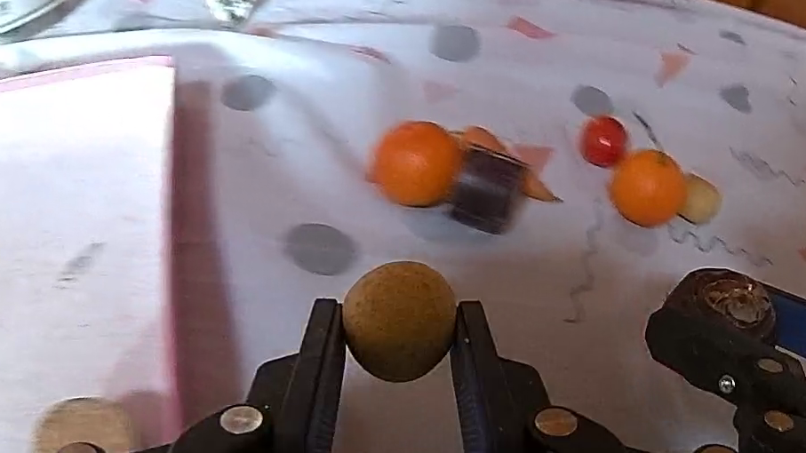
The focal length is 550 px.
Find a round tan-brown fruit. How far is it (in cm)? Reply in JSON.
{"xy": [400, 321], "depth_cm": 10.9}
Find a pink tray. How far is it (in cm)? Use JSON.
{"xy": [29, 218], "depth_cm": 20.8}
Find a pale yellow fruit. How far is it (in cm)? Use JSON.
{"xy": [702, 199], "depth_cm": 25.8}
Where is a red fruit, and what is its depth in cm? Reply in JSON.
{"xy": [606, 139], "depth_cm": 28.4}
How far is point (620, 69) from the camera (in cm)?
35.5
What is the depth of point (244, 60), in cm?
30.8
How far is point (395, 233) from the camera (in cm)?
23.3
